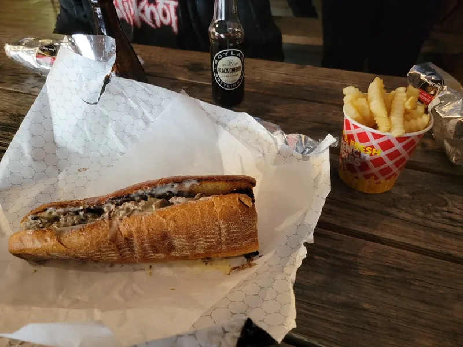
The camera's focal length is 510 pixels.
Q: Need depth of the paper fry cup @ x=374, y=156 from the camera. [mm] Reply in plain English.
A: The paper fry cup @ x=374, y=156 appears at a camera distance of 519 millimetres.
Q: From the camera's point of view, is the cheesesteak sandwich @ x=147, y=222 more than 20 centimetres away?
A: Yes
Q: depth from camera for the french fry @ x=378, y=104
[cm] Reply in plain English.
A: The french fry @ x=378, y=104 sits 48.9 centimetres from the camera.
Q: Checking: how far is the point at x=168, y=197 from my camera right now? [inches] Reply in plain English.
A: The camera sees the point at x=168, y=197 at a depth of 19.0 inches.
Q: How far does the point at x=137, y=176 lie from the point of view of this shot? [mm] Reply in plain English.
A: The camera is separated from the point at x=137, y=176 by 565 millimetres.
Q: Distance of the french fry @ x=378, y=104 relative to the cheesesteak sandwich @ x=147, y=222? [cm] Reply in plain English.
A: Straight-line distance, the cheesesteak sandwich @ x=147, y=222 to the french fry @ x=378, y=104: 24.4 centimetres.
